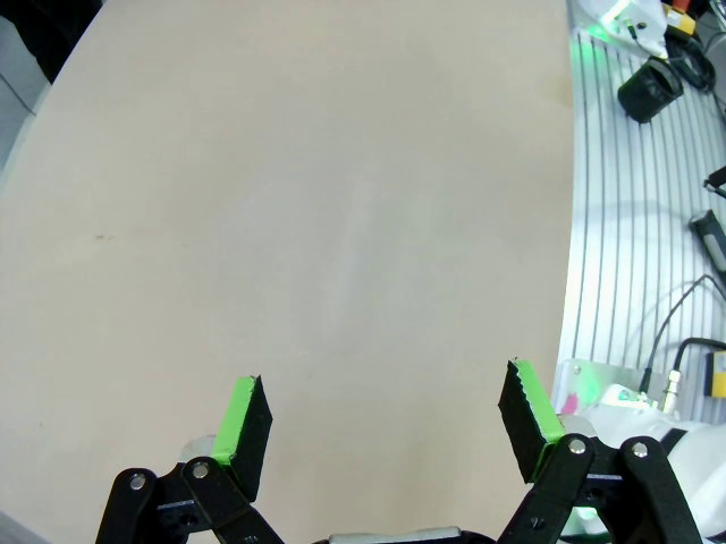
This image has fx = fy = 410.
- I'd like the distance from the camera to pixel x=328, y=231. (in millimeters)
- approx. 344 millimetres
- Between pixel x=508, y=448 and pixel x=424, y=399, what's the distance? (in millimeters)
- approx. 90 millimetres
- Could you estimate how far pixel x=324, y=108 is from the camera? (in millimeters)
- approx. 366 millimetres
